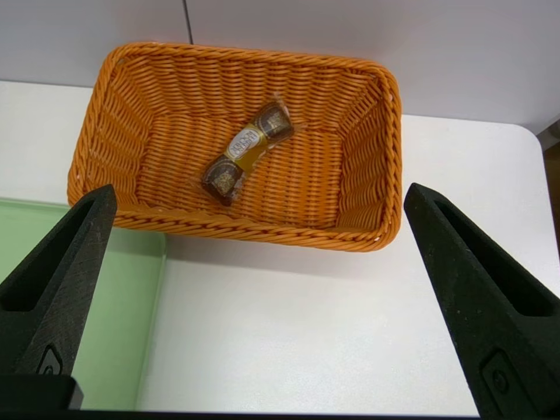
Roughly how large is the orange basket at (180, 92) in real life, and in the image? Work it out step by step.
True size ≈ 29.5 cm
Edges: (82, 128), (400, 159)
Apparent size = sqrt((400 - 82)^2 + (159 - 128)^2) = 320 px
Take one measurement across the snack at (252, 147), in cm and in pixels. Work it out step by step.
True size ≈ 11.9 cm
Edges: (211, 195), (286, 109)
Apparent size = sqrt((286 - 211)^2 + (195 - 109)^2) = 114 px
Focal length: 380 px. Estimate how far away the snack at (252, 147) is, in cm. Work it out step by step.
Depth = focal length * true size / apparent size = 380 * 11.9 / 114 = 39.7 cm
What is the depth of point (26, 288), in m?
0.081
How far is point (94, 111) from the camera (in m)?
0.365
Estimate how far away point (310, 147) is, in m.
0.428
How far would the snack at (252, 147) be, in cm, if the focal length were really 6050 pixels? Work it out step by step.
Depth = focal length * true size / apparent size = 6050 * 11.9 / 114 = 631.5 cm
